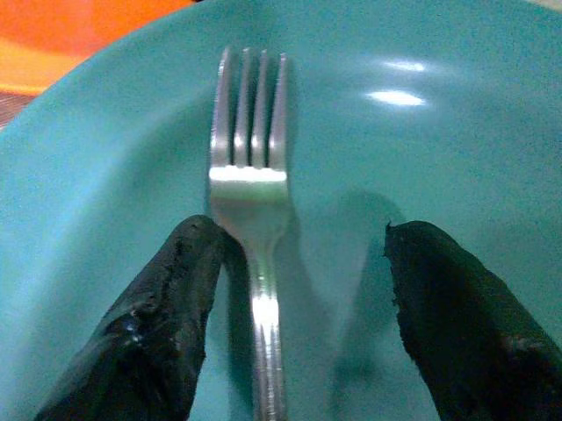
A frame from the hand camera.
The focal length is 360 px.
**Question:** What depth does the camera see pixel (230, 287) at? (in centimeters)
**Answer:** Estimated at 10.0cm.

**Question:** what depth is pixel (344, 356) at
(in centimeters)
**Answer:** It's about 9.5cm away.

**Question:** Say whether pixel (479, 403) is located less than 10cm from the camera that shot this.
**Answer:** Yes.

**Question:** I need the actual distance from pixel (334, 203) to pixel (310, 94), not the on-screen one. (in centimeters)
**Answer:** 3.6cm

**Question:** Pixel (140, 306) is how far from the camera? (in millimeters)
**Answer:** Estimated at 64mm.

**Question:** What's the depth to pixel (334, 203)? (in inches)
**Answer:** The depth is 4.3in.

